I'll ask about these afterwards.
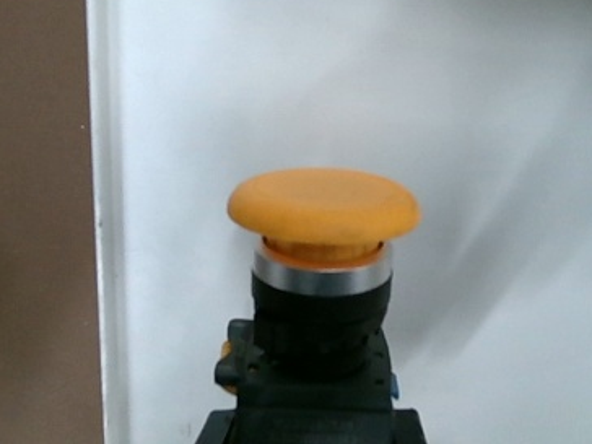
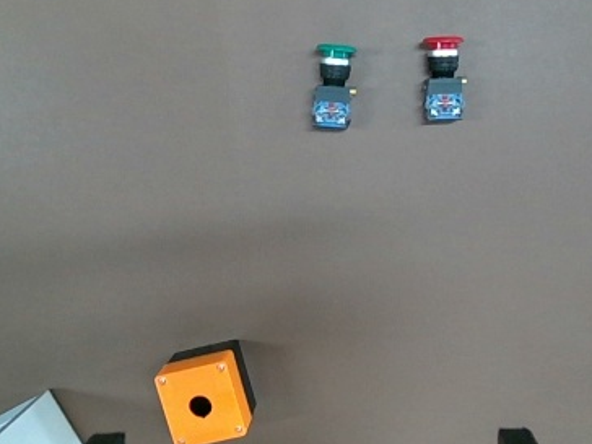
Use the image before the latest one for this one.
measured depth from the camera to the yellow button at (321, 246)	13.4 cm.
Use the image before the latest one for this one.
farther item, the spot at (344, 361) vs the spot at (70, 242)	The spot at (70, 242).
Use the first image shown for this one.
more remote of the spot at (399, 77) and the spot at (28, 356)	The spot at (28, 356).
